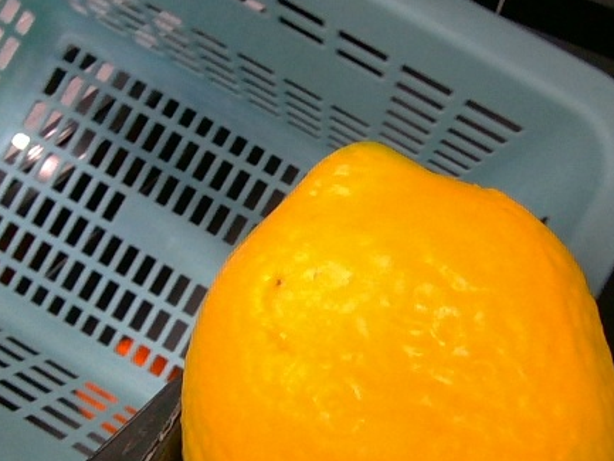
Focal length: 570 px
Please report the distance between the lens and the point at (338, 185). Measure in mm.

75 mm

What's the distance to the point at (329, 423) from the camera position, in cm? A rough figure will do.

6 cm

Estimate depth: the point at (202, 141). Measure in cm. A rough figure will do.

41 cm

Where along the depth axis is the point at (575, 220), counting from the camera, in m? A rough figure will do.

0.20 m

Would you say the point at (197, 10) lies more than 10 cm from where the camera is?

Yes

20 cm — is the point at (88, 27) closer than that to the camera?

No

